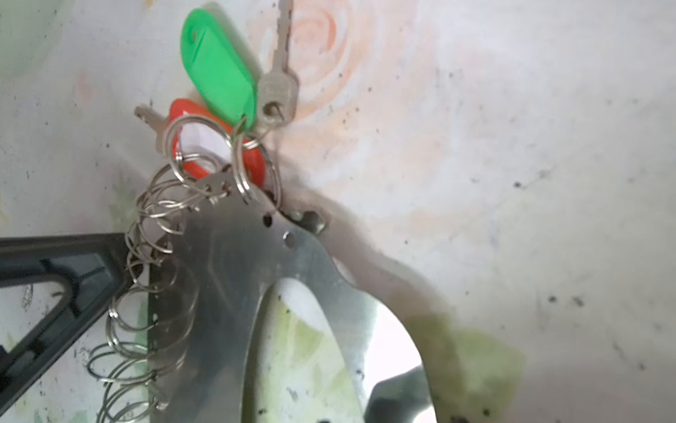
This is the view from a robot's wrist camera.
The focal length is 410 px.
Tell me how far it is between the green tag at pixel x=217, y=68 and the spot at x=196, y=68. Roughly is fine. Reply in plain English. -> Around 1 cm.
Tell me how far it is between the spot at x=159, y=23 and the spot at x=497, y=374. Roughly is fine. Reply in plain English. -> Around 17 cm.
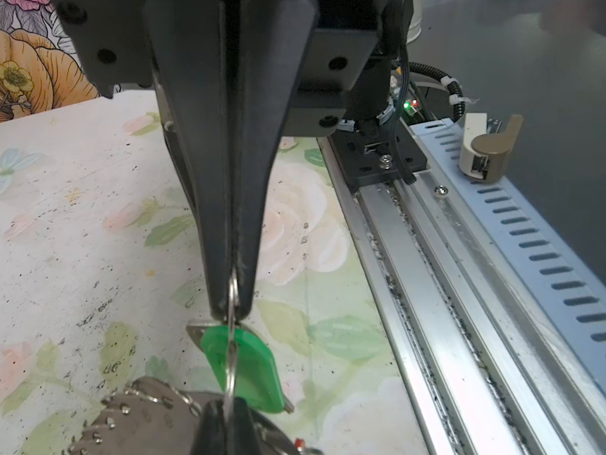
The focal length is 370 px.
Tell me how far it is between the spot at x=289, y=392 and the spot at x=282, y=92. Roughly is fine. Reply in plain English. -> Around 19 cm.
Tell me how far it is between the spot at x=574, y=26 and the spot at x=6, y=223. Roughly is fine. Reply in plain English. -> Around 69 cm.
